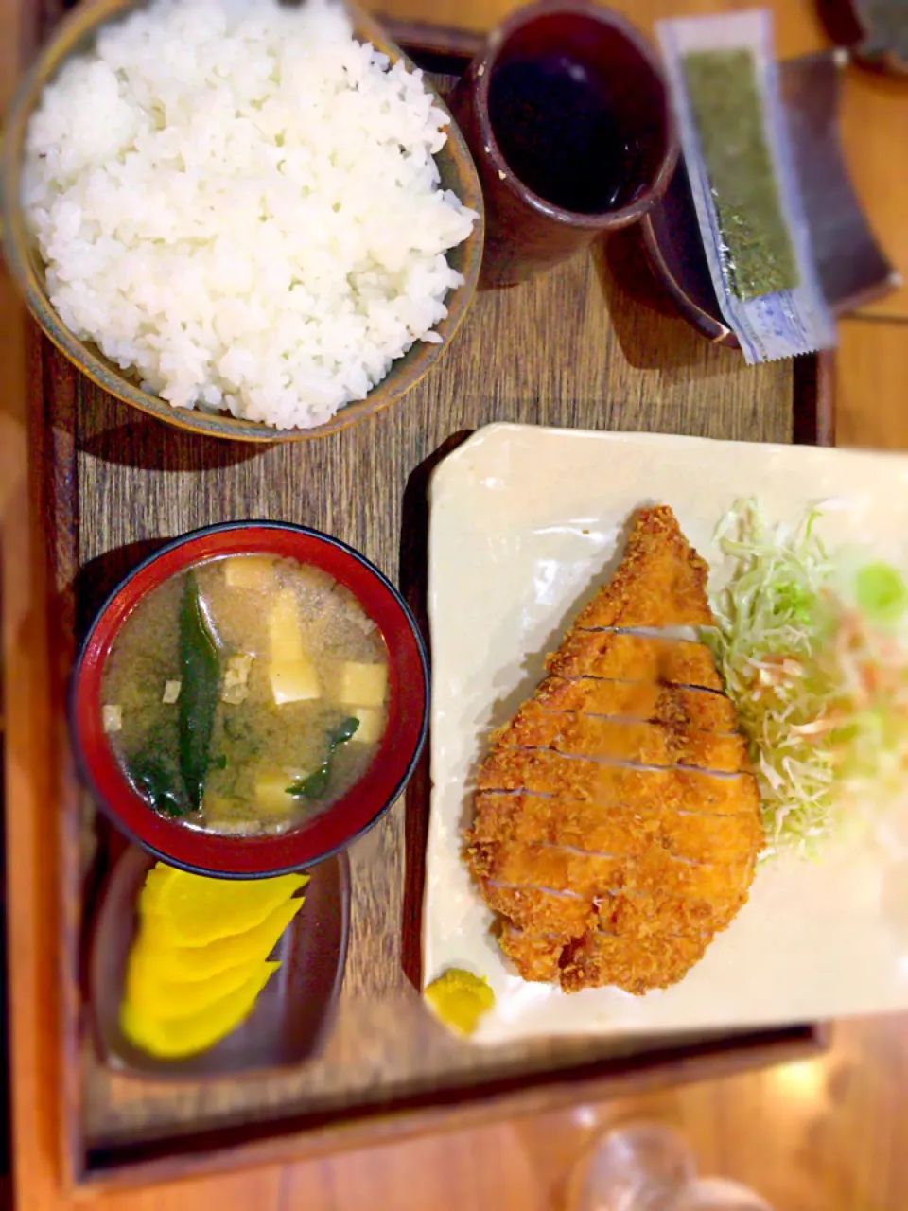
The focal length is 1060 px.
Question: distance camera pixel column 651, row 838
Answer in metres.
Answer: 0.358 metres

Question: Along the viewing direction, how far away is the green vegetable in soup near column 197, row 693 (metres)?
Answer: 0.332 metres

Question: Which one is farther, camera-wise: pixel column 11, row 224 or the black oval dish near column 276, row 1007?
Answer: the black oval dish near column 276, row 1007

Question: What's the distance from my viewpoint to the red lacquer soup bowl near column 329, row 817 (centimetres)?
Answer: 33.8 centimetres

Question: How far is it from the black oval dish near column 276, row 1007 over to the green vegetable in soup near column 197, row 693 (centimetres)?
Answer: 10.8 centimetres

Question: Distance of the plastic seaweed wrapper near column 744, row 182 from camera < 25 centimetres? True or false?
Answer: false

